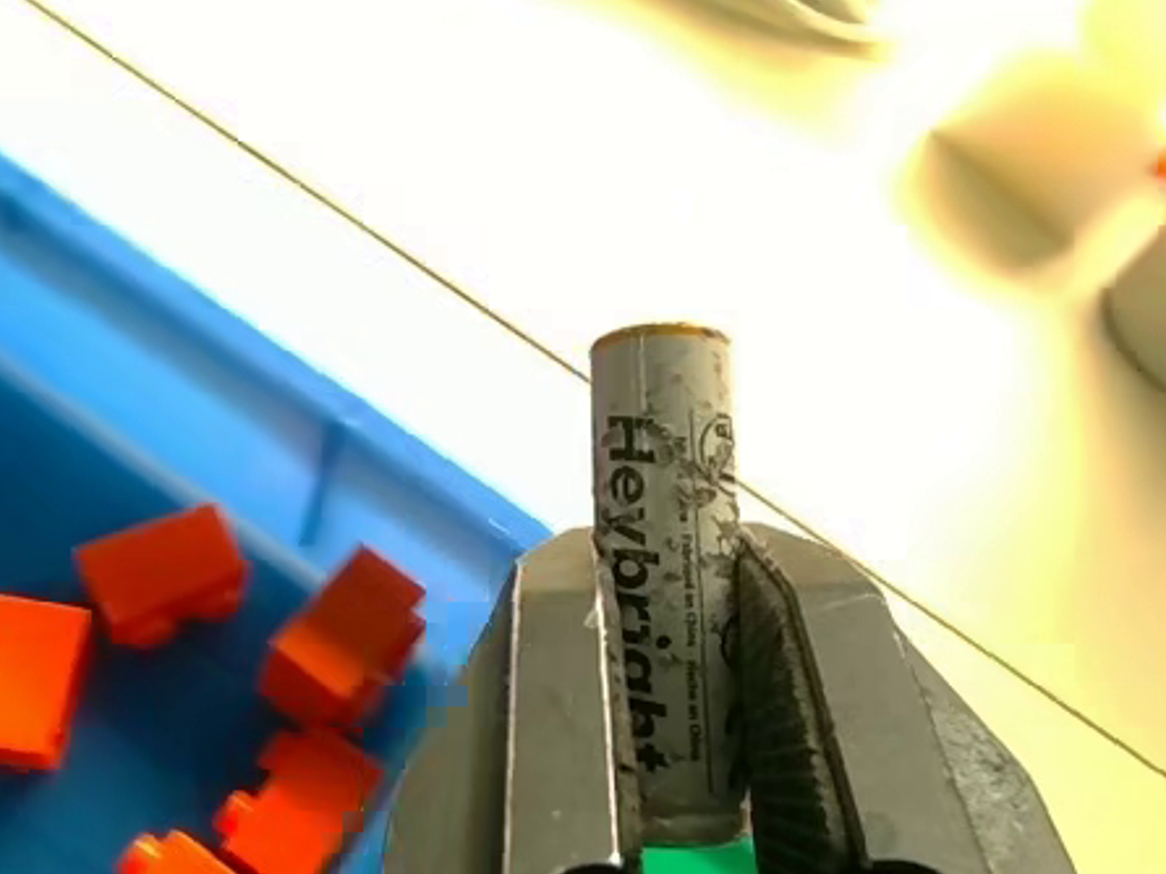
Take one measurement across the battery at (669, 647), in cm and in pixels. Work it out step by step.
Actual size ≈ 4.5 cm
Edge pixels: (663, 325), (674, 843)
Apparent size = sqrt((674 - 663)^2 + (843 - 325)^2) = 518 px
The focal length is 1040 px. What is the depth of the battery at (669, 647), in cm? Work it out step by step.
Distance from the camera = focal length * actual size / apparent size = 1040 * 4.5 / 518 = 9.0 cm
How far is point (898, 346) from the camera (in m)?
0.365
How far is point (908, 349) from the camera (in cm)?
36.6
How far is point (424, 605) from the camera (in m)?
0.218
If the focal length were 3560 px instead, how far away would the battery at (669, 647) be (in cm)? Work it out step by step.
Distance from the camera = focal length * actual size / apparent size = 3560 * 4.5 / 518 = 30.9 cm
